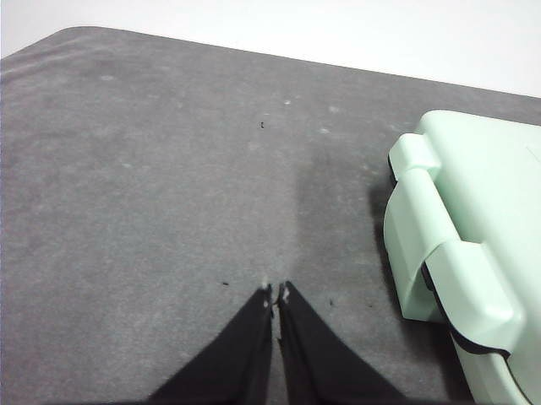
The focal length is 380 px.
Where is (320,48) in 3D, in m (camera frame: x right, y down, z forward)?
(0.076, -0.269, 0.669)

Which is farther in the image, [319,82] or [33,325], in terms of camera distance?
[319,82]

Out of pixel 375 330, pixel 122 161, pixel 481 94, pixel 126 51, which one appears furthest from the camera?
pixel 481 94

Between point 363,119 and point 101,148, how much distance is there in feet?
1.05

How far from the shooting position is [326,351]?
81 millimetres

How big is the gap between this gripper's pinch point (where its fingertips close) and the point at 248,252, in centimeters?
16.5

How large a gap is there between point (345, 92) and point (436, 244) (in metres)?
0.41

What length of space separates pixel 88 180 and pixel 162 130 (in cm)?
10.8

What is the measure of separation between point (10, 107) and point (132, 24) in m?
0.33

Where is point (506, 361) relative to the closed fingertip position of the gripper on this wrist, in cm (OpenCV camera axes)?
(10.4, 4.3, 5.2)

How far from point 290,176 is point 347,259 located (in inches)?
4.45

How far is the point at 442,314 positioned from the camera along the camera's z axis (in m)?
0.19

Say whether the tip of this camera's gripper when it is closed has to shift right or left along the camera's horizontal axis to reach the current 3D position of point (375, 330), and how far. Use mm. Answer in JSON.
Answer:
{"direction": "right", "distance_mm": 62}

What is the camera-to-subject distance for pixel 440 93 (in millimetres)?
637

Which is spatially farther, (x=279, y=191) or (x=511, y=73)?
(x=511, y=73)

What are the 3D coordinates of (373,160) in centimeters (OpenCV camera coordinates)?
(10.6, -4.7, 42.4)

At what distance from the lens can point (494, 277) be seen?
7.25 inches

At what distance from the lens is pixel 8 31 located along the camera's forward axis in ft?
2.17

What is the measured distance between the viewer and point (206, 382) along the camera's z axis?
2.81 inches

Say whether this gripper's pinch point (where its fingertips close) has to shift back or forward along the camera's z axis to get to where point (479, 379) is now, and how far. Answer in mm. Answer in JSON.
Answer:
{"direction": "forward", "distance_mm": 65}

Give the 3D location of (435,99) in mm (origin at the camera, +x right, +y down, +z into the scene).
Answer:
(250, -162, 607)

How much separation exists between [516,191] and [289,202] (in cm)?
17.2

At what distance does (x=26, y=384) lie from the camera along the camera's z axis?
0.632 feet

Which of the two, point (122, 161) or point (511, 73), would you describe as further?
point (511, 73)

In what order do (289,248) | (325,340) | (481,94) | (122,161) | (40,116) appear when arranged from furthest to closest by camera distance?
(481,94) → (40,116) → (122,161) → (289,248) → (325,340)

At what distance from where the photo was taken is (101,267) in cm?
25.7

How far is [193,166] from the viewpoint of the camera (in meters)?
0.37
